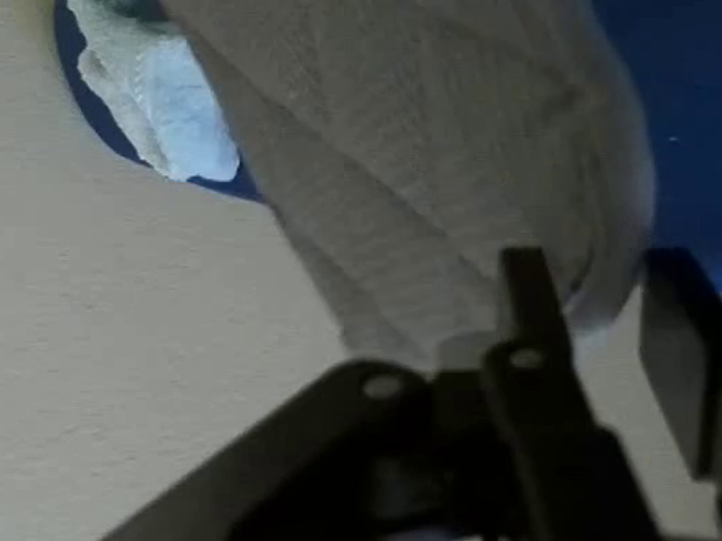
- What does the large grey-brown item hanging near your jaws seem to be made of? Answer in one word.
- Fabric
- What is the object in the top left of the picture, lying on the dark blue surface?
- It is a crumpled, pale bluish-white piece of cloth.
- Estimate depth: the pale crumpled cloth located at (x=155, y=67). In cm, please.
- 53.6 cm.
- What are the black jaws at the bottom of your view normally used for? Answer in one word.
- Gripping
